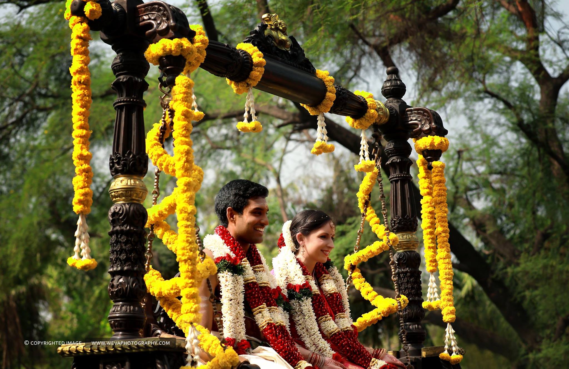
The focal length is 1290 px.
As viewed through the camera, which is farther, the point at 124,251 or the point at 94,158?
the point at 94,158

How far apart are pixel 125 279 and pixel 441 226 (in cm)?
467

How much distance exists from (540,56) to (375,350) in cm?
1321

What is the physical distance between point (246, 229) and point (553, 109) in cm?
1395

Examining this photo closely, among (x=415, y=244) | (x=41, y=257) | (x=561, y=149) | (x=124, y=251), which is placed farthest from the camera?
(x=41, y=257)

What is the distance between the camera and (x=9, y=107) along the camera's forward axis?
23016 millimetres

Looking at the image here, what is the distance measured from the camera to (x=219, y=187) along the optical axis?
25.4 metres

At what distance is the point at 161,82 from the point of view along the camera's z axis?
20.3 ft

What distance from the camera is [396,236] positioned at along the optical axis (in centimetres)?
948

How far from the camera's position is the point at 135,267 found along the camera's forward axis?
19.1 feet

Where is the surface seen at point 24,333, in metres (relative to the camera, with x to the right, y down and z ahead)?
(-5.10, 2.93, 25.36)

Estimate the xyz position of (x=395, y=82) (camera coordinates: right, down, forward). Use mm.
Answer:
(895, -821, 10383)

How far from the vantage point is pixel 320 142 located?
841cm

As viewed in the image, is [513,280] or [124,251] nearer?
[124,251]

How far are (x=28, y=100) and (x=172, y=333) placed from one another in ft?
54.9

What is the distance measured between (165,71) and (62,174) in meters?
17.6

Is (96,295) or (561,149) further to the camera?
(96,295)

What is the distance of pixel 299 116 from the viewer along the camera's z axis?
1933cm

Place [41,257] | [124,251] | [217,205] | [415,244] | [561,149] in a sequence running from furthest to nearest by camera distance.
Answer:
[41,257], [561,149], [415,244], [217,205], [124,251]

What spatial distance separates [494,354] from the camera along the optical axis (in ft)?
76.7

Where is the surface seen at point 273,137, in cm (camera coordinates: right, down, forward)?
(-23, -98, 2672)

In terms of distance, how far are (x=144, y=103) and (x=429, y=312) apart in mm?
14964

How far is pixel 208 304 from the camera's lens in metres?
6.53
